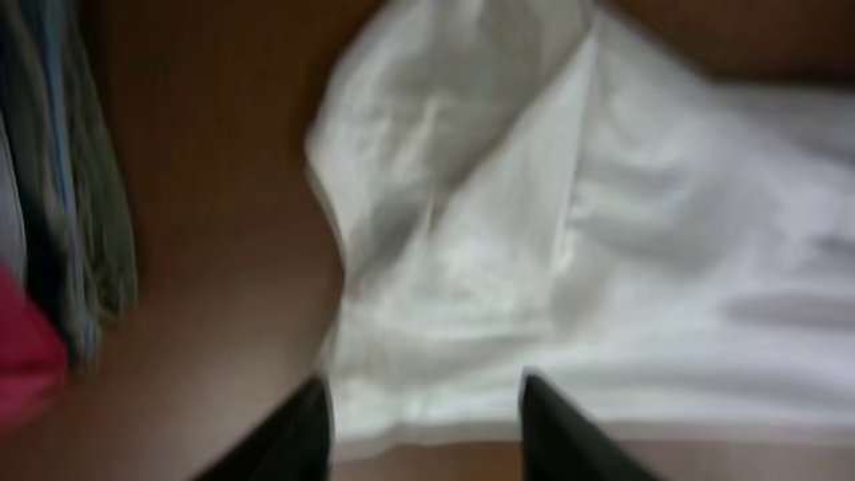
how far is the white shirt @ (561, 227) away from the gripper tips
Distance is 17.1 cm.
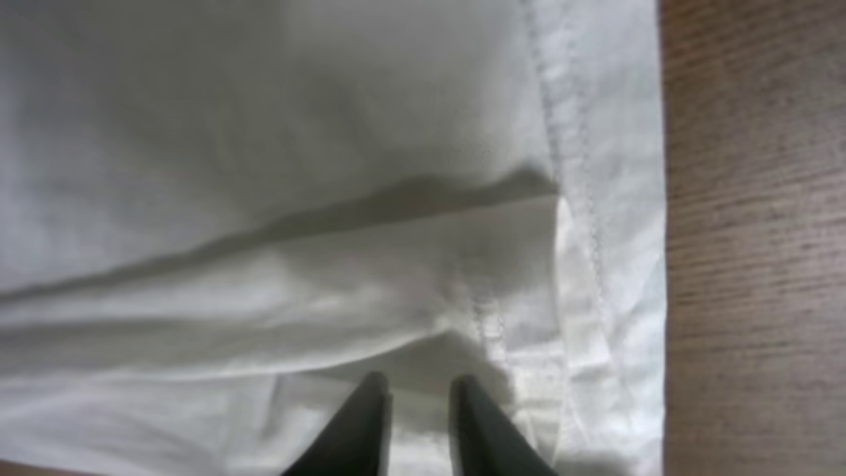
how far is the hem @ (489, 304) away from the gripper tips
Distance is 2.9 cm.
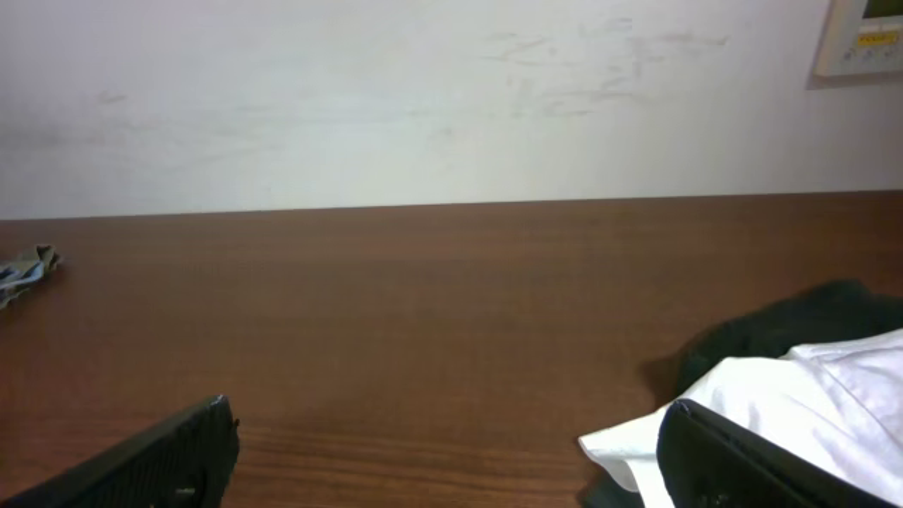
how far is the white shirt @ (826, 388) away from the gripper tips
Distance is 27.7 cm.
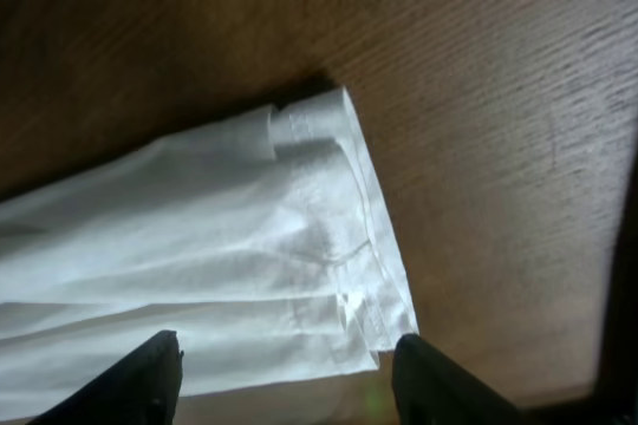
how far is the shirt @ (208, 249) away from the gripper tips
Distance is 7.2 cm.
